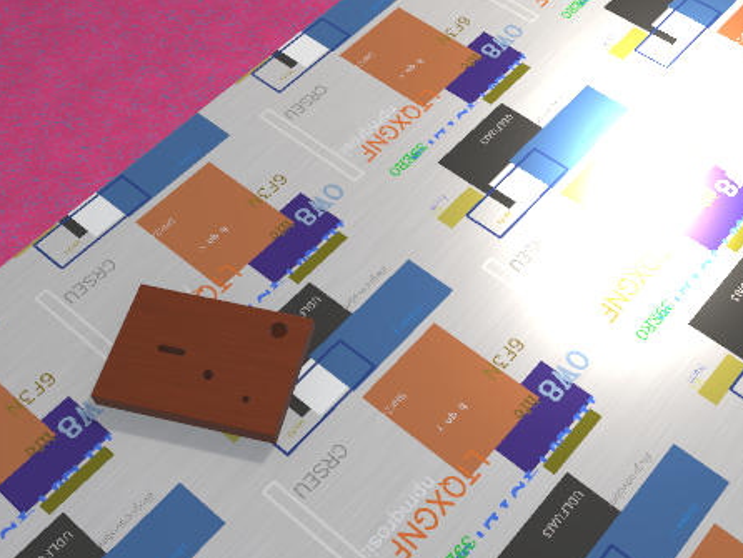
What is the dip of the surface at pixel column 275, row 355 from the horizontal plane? 0 degrees
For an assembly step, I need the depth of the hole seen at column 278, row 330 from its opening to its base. 0.8 centimeters
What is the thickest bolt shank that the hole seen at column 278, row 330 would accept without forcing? 1.3 centimeters
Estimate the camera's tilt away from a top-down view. 34 degrees
